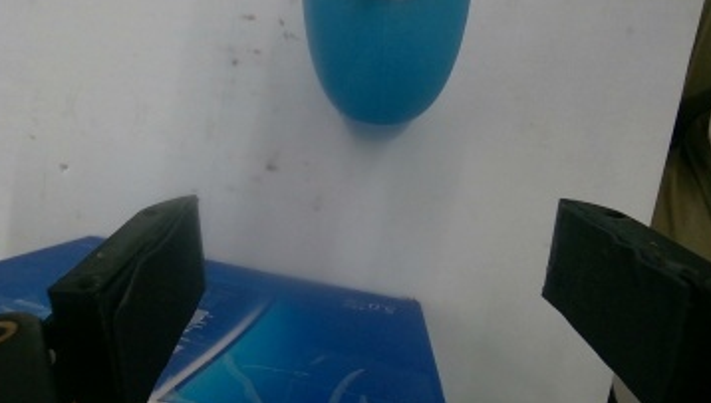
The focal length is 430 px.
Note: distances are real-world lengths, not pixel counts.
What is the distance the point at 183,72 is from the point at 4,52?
0.14m

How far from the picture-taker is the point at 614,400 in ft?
1.01

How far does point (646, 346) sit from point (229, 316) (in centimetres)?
19.0

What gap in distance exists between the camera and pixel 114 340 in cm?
6.2

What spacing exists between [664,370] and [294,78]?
26.2cm

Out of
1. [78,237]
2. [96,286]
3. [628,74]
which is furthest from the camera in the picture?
[78,237]

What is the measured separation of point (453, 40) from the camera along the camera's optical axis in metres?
0.13

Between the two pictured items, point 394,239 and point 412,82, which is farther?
point 394,239

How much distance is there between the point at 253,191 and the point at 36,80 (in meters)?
0.18

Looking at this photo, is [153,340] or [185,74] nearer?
[153,340]

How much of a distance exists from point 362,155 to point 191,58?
5.39 inches

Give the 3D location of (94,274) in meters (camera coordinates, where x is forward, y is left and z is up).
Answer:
(0.064, 0.040, -0.011)

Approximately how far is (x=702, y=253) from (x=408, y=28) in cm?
41.7

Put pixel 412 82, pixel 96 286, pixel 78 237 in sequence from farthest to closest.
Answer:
pixel 78 237 → pixel 412 82 → pixel 96 286

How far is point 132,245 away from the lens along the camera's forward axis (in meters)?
0.07

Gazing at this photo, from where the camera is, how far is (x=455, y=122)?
29.1cm

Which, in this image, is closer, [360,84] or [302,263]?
[360,84]

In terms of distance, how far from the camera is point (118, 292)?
6.4 cm

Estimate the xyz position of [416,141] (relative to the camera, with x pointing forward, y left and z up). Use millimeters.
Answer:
(293, -40, 40)

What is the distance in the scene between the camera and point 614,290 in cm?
8.1

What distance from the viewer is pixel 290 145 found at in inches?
11.63

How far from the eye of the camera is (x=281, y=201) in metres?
0.30

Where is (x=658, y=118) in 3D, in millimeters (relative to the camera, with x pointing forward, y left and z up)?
(288, -196, 54)
